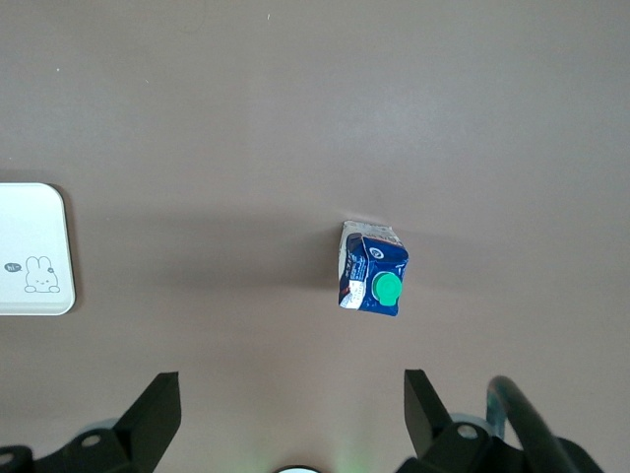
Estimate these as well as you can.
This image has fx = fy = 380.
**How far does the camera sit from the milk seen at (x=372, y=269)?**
41.5 centimetres.

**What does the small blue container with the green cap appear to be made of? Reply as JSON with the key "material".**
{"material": "cardboard"}

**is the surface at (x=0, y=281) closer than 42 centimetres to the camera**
No.

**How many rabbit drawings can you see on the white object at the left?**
Just one.

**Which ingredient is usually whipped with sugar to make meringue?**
Egg whites.

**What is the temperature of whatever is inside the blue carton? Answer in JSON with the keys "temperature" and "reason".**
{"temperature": null, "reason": "can't tell the temperature from a photo"}

